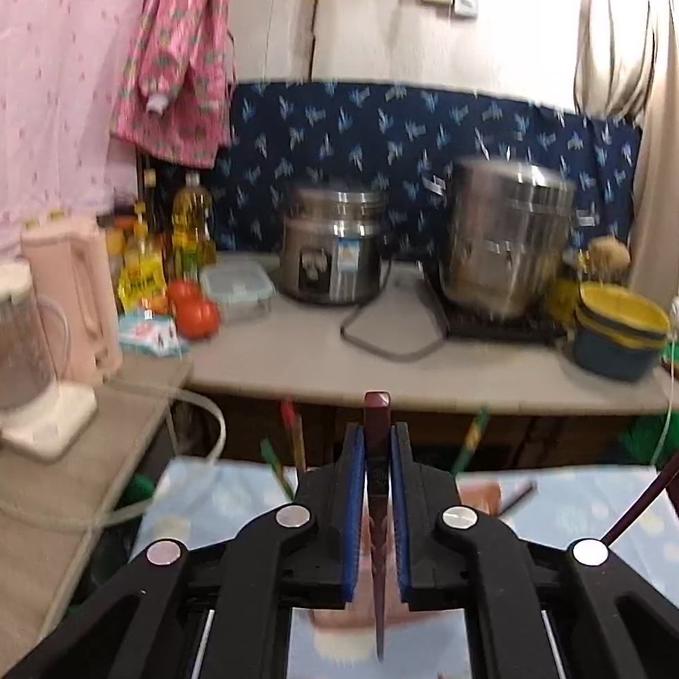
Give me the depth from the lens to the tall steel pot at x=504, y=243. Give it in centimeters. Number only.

79.8

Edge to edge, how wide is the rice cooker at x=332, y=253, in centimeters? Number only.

21.9

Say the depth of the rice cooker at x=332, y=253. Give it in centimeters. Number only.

88.7

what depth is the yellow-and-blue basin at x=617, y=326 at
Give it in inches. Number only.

28.8

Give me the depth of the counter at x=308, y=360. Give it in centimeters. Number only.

75.5

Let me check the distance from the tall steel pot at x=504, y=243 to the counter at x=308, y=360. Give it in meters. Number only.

0.439

